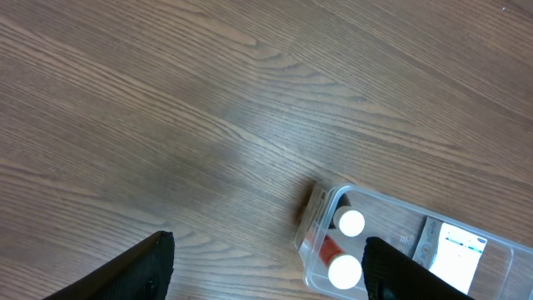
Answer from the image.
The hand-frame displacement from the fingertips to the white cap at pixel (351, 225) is 9.2 cm right, 13.2 cm down and 15.9 cm forward.
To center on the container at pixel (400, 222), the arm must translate right.
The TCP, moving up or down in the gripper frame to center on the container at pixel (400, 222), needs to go 22.2 cm down.
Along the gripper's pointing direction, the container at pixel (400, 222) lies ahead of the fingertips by 27.0 cm.
